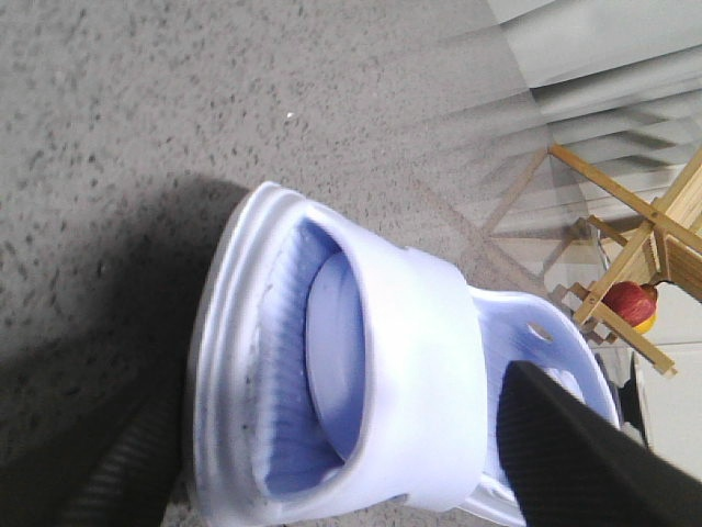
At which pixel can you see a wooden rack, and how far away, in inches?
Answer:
(658,231), 32 inches
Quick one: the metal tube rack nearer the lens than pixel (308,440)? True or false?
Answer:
Can't see any metal tube rack
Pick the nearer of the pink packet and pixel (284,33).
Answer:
No pink packet in this image
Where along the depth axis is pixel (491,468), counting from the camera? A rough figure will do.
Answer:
Approx. 8 inches
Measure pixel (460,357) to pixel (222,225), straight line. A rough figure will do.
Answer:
Approx. 3 inches
